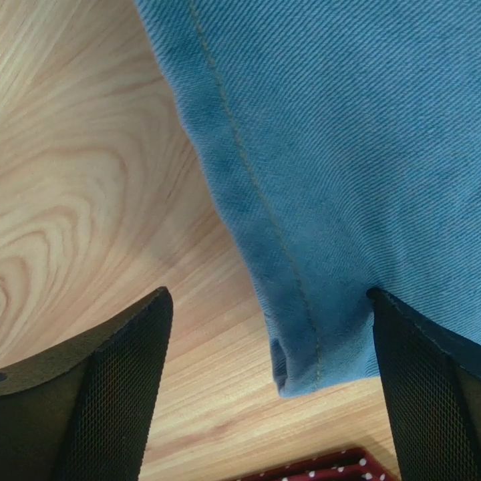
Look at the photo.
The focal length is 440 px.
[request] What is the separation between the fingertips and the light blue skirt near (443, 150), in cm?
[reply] 7.2 centimeters
